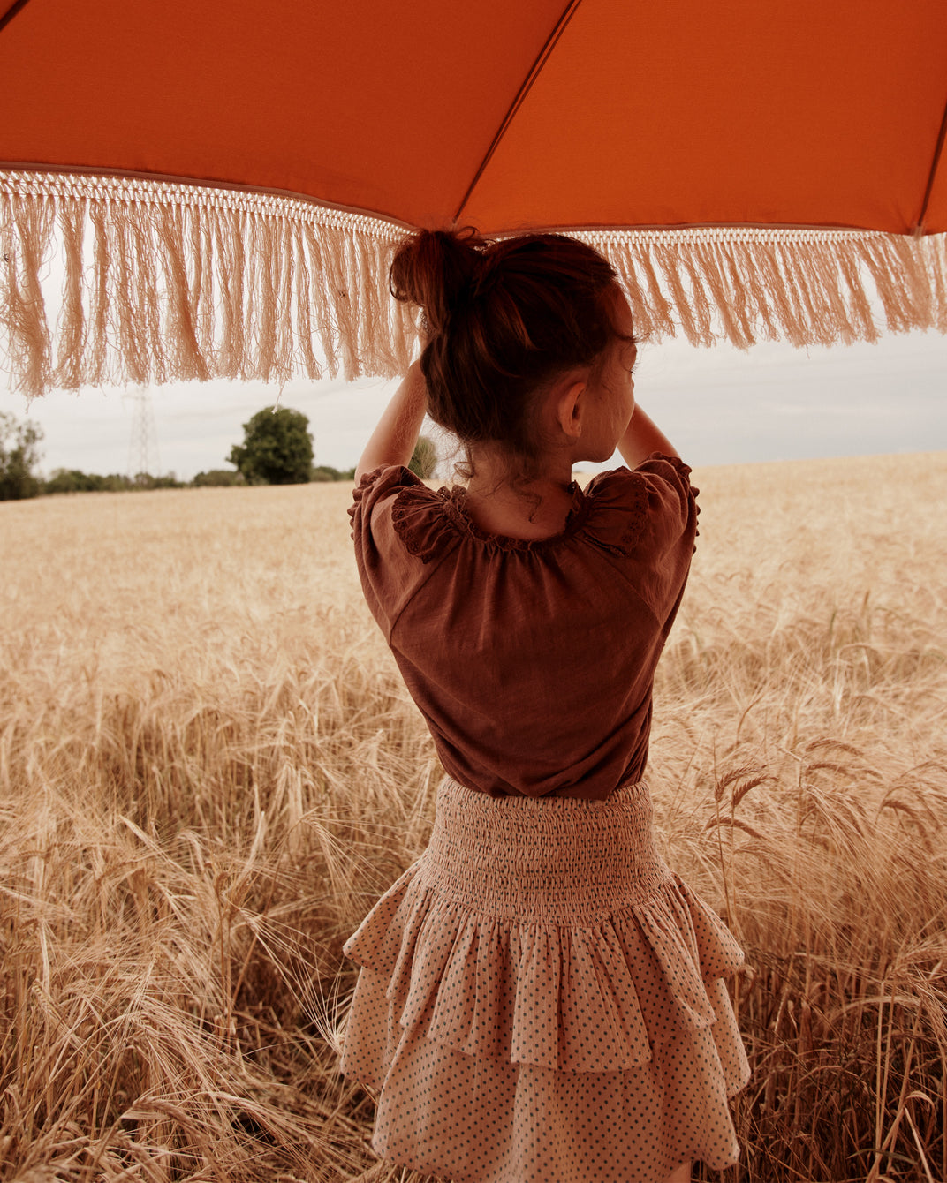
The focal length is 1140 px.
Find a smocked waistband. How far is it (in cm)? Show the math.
Location: (543, 853)
Opposite edges: (425, 851), (662, 860)
Span in the image = sqrt((662 - 425)^2 + (860 - 851)^2) = 237 px
Real span ≈ 20.9 cm
Depth = focal length * real span / span in the image = 1140 * 20.9 / 237 = 100.5 cm
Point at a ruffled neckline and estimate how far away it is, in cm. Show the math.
Location: (509, 541)
Opposite edges: (448, 516), (584, 524)
Span in the image = sqrt((584 - 448)^2 + (524 - 516)^2) = 136 px
Real span ≈ 11.4 cm
Depth = focal length * real span / span in the image = 1140 * 11.4 / 136 = 95.6 cm
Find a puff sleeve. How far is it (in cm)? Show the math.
Location: (647, 528)
Opposite edges: (636, 469), (667, 629)
Span in the image = sqrt((667 - 636)^2 + (629 - 469)^2) = 163 px
Real span ≈ 13.6 cm
Depth = focal length * real span / span in the image = 1140 * 13.6 / 163 = 95.1 cm
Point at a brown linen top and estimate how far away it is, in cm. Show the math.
Location: (532, 625)
Opposite edges: (349, 511), (650, 698)
Span in the image = sqrt((650 - 349)^2 + (698 - 511)^2) = 354 px
Real span ≈ 29.4 cm
Depth = focal length * real span / span in the image = 1140 * 29.4 / 354 = 94.7 cm
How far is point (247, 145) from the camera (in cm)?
115.0
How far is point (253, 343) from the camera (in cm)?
123.9
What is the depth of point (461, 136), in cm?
127.6
